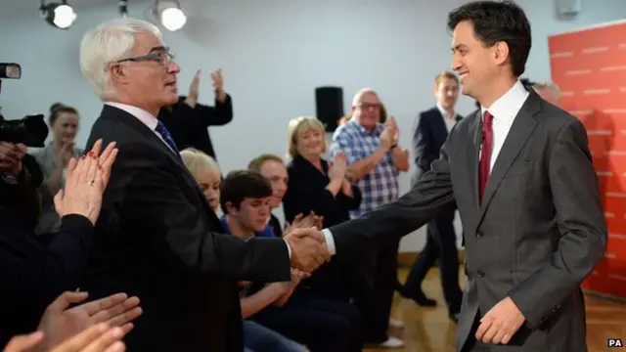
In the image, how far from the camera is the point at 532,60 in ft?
21.1

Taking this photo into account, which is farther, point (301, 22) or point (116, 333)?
point (301, 22)

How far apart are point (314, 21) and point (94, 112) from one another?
1.91m

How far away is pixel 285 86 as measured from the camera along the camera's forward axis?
6320 mm

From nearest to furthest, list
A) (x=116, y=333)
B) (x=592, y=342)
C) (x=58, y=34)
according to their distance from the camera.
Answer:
(x=116, y=333) → (x=592, y=342) → (x=58, y=34)

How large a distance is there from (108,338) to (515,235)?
37.4 inches

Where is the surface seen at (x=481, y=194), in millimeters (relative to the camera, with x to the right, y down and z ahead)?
(402, 43, 1857)

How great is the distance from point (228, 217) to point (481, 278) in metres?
1.47

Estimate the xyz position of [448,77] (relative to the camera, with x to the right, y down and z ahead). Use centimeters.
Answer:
(88, -64, 504)

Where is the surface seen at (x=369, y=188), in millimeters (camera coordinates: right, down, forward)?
(332, 72, 4594)

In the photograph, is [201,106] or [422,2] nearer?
[201,106]

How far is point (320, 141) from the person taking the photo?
13.2ft

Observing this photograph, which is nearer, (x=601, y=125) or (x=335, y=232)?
(x=335, y=232)

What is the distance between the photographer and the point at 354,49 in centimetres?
638

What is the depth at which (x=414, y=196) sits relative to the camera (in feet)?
7.09

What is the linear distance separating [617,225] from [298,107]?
2605 mm

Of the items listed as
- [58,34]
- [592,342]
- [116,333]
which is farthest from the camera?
[58,34]

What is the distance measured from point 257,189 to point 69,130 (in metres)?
1.92

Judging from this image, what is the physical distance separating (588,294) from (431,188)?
3684 millimetres

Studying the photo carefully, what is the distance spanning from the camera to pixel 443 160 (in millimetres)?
2086

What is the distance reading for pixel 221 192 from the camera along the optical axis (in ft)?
10.3

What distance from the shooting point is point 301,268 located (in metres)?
2.09

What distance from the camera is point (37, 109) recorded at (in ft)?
19.6
